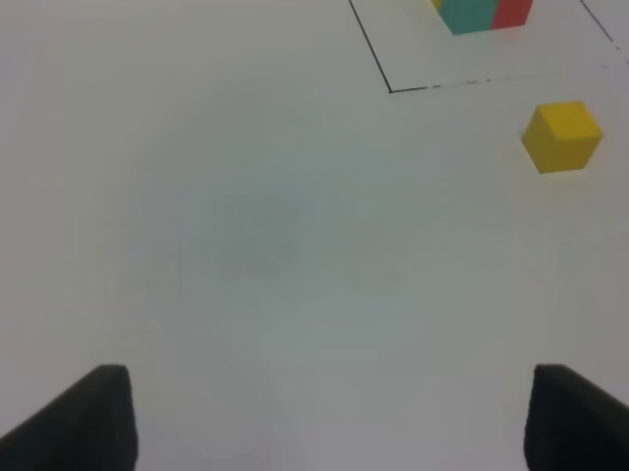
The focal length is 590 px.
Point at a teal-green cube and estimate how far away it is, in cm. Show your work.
Position in the image: (464, 17)
Opposite edges: (441, 17), (493, 17)
Apparent size = 493 - 441 = 52 px
Physical size ≈ 5.0 cm
Depth = focal length · physical size / apparent size = 590 · 5.0 / 52 = 56.7 cm
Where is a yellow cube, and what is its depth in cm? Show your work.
Position in the image: (562, 137)
Opposite edges: (523, 141), (602, 132)
Apparent size = √((602 - 523)² + (141 - 132)²) = 80 px
Physical size ≈ 6.1 cm
Depth = focal length · physical size / apparent size = 590 · 6.1 / 80 = 45.0 cm
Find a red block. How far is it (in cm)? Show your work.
Position in the image: (512, 15)
Opposite edges: (495, 14), (528, 14)
Apparent size = 528 - 495 = 33 px
Physical size ≈ 3.5 cm
Depth = focal length · physical size / apparent size = 590 · 3.5 / 33 = 62.6 cm
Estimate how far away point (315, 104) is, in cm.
52.5
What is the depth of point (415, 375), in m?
0.382
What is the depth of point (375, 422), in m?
0.363
